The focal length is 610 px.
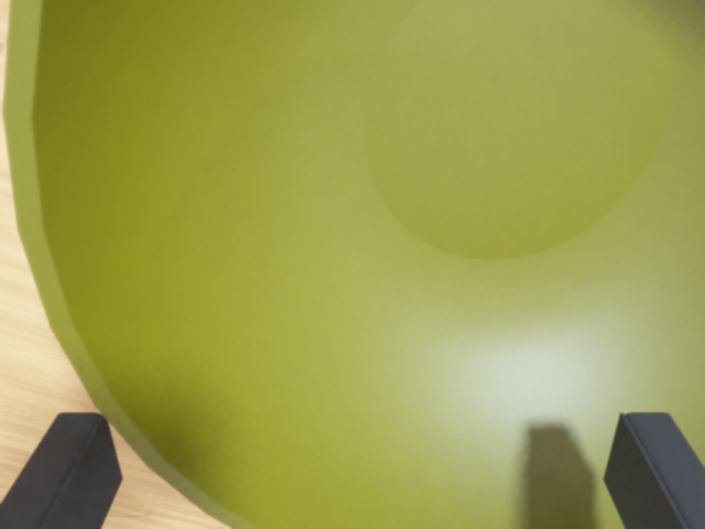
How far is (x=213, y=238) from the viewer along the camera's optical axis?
11.4 centimetres

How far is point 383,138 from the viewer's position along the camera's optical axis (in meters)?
0.128

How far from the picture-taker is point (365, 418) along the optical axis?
0.136m

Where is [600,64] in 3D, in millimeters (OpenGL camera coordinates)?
(51, 41, -126)

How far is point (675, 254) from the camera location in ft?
0.477

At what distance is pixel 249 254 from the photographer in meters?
0.122

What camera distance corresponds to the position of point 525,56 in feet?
0.405

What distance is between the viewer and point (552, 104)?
12.9cm

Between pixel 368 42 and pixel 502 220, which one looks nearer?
pixel 368 42

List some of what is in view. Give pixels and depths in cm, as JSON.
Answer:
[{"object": "bowl", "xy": [369, 245], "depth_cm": 13.9}]

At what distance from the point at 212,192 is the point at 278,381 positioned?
0.041 metres

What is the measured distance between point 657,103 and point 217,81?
93 millimetres

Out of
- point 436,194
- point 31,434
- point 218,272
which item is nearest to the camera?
point 218,272

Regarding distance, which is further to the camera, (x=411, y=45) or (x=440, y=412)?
(x=440, y=412)

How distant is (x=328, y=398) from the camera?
0.435 feet

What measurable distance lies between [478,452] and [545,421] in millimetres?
19

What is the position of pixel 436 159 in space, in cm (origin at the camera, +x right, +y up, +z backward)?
(1.8, 2.3, -13.2)

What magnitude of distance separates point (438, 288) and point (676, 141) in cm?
6.2
